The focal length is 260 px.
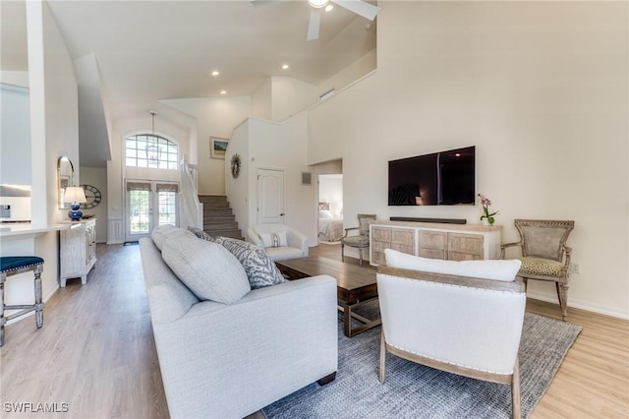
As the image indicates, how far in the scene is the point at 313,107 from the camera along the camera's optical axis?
22.2 ft

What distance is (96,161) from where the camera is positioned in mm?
7625

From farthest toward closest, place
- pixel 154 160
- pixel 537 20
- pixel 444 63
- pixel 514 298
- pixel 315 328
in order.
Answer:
pixel 154 160
pixel 444 63
pixel 537 20
pixel 315 328
pixel 514 298

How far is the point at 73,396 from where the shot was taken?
1531 mm

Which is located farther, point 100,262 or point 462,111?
point 100,262

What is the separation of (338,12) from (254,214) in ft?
15.1

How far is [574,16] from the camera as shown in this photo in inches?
113

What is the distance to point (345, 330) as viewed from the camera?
7.40ft

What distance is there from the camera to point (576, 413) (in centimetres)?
142

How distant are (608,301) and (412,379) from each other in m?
2.69

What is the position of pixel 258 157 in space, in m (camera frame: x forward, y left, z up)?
(6.42, 1.37, 1.27)

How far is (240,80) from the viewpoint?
23.7ft

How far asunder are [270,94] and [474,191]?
19.3 ft

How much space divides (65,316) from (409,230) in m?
4.40

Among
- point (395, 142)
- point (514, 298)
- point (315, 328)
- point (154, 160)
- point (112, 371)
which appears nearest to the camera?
point (514, 298)

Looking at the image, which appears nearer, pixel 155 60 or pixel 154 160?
pixel 155 60

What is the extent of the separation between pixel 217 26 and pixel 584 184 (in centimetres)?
583

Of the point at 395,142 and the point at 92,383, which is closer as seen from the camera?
the point at 92,383

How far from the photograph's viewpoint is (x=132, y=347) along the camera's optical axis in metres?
2.10

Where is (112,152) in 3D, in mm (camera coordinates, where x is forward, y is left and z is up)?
(7570, 5878, 1645)

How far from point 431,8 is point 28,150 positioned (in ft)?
22.4

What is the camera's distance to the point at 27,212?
4074mm

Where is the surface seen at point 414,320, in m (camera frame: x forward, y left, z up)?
(1.46, -0.56, -0.62)
